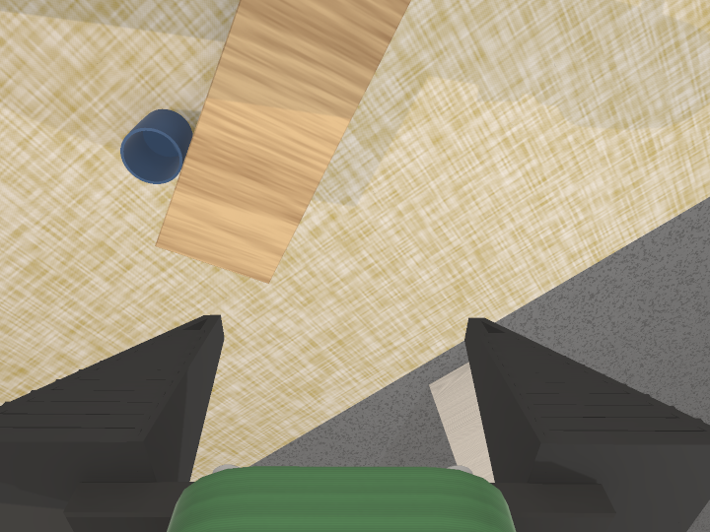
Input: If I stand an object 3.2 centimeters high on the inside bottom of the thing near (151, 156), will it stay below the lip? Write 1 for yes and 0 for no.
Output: 1
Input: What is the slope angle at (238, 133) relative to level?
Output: about 0 degrees
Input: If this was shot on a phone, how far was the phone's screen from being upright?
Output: about 56 degrees
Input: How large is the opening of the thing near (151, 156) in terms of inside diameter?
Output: about 4.4 centimeters
